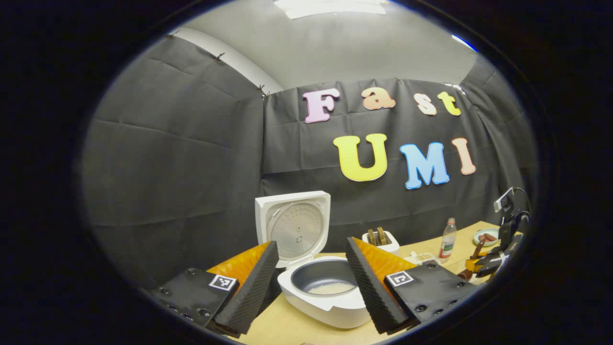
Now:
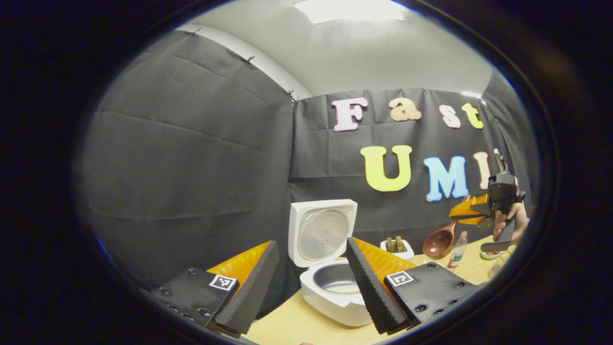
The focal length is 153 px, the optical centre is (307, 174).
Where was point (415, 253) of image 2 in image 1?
[400, 244]
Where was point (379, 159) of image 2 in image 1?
[353, 148]
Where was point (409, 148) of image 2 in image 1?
[383, 136]
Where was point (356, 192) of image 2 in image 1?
[330, 184]
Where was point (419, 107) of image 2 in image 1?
[393, 96]
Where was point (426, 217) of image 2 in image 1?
[407, 205]
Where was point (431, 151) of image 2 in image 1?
[407, 138]
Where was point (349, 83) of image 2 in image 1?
[320, 75]
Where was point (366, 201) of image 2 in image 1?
[341, 193]
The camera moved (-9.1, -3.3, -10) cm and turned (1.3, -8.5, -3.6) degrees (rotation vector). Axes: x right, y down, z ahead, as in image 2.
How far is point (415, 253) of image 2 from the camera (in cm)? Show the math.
In image 1: (400, 244)
Lens distortion: too large to triangulate
Estimated depth ≈ 74.1 cm
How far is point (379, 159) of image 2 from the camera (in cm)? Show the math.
In image 1: (353, 148)
Lens distortion: too large to triangulate
Estimated depth ≈ 98.9 cm
